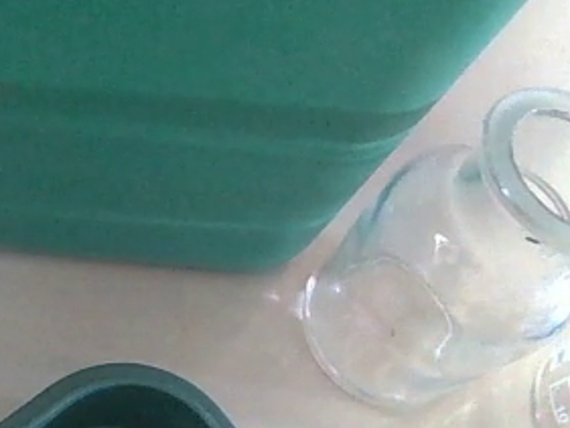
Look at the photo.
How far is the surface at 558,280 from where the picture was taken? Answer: 155 mm.
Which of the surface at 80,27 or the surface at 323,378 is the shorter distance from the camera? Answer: The surface at 80,27.
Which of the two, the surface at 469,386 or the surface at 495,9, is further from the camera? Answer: The surface at 469,386.
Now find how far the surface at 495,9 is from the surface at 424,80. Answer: 17 mm.
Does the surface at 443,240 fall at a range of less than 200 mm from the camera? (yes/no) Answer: Yes.
